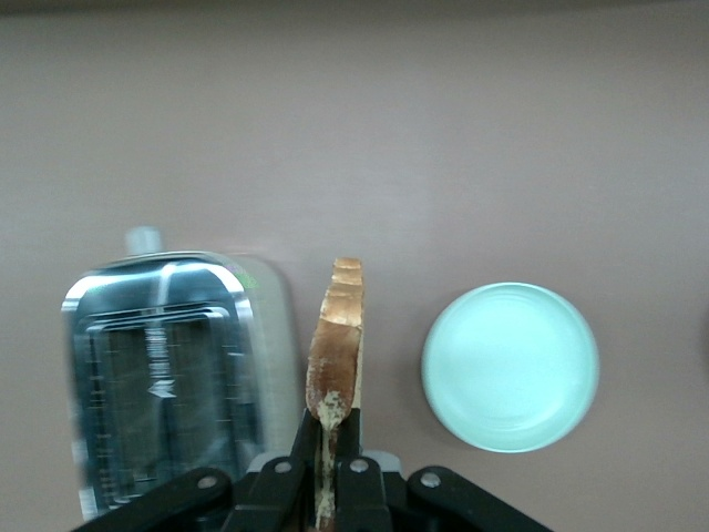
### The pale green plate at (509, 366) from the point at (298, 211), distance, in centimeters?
31.5 cm

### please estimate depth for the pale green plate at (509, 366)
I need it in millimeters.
514 mm

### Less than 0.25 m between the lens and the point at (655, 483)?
no

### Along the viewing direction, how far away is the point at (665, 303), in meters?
0.514 m

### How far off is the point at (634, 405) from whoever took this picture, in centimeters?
51.5 cm

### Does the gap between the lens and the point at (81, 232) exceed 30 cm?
yes

